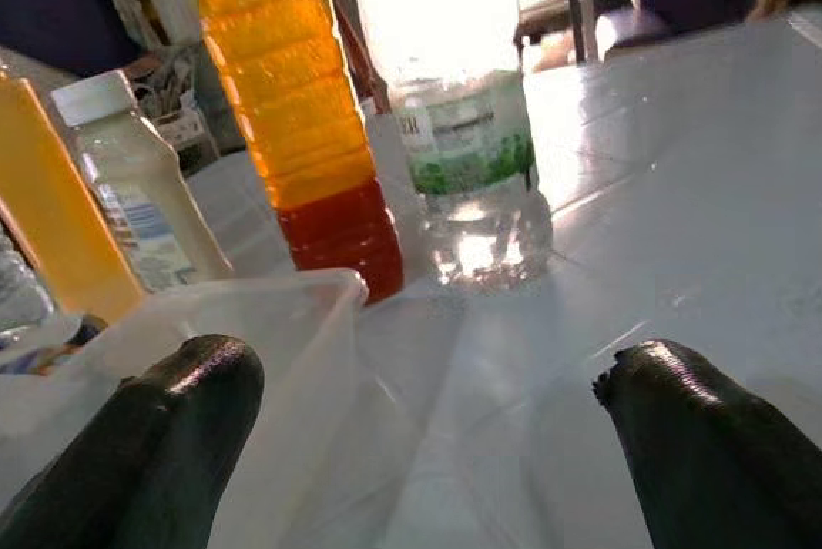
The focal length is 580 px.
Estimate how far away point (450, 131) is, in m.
0.25
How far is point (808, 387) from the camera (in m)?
0.17
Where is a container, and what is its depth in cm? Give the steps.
Position in the image: (130, 167)
Opposite edges: (100, 203), (178, 166)
Size in the image = sqrt((178 - 100)^2 + (203 - 166)^2) = 86 px
Actual size ≈ 4.9 cm
Distance = focal length * actual size / size in the image = 580 * 4.9 / 86 = 33.0 cm
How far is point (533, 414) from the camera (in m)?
0.20
